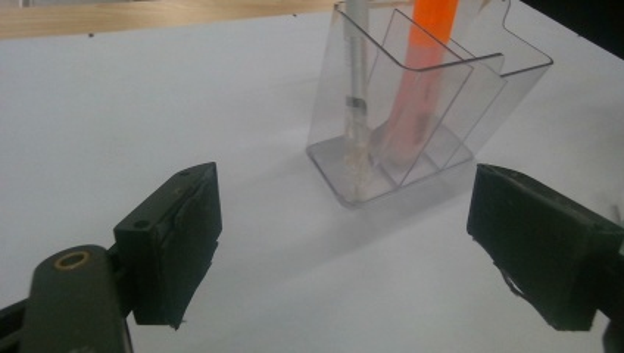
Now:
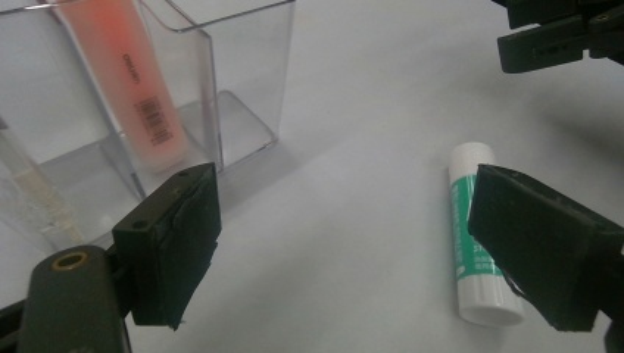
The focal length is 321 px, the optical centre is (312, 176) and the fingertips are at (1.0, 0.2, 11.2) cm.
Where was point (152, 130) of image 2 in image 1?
[417, 134]
